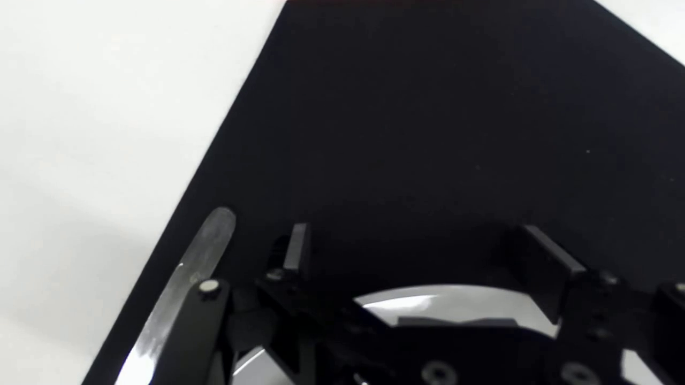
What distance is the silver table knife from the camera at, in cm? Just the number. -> 16
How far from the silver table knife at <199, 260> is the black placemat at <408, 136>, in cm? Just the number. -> 10
